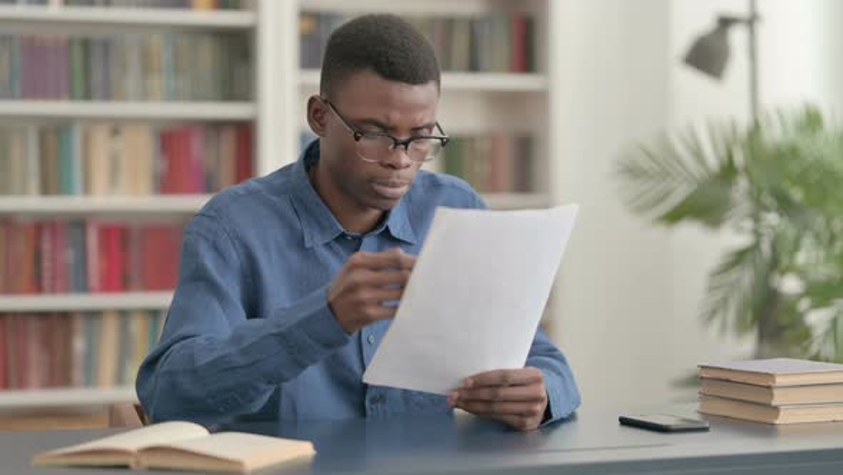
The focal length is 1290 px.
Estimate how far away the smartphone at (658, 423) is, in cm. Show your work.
Edge pixels: (619, 423), (708, 423)
Actual size parallel to the image plane ≈ 12.1 cm
Size in the image = 708 − 619 = 89 px
Distance = focal length × actual size / size in the image = 1290 × 12.1 / 89 = 175.4 cm
